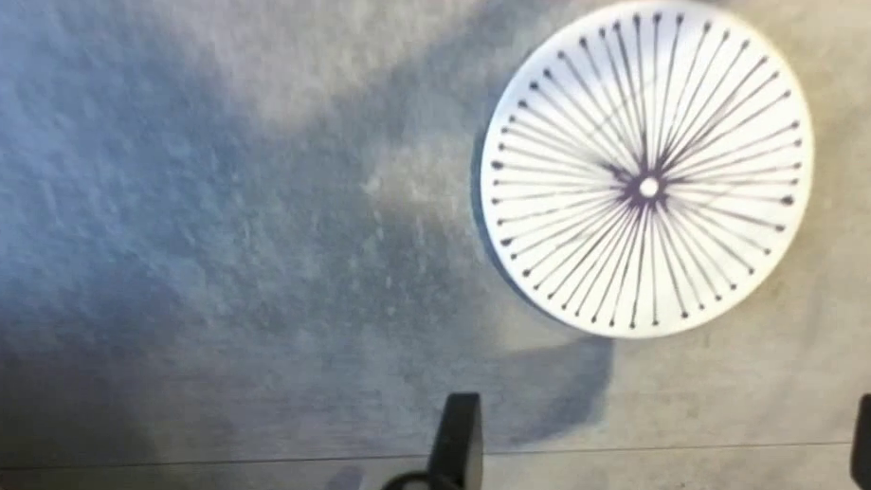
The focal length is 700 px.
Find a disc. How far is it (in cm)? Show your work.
Pixel: (648, 232)
Opposite edges: (480, 159), (811, 176)
Apparent size = sqrt((811 - 480)^2 + (176 - 159)^2) = 331 px
Physical size: about 10.4 cm
Distance = focal length * physical size / apparent size = 700 * 10.4 / 331 = 22.0 cm
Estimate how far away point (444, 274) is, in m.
0.23
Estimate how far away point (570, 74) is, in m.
0.20
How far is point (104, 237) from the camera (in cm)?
22.7
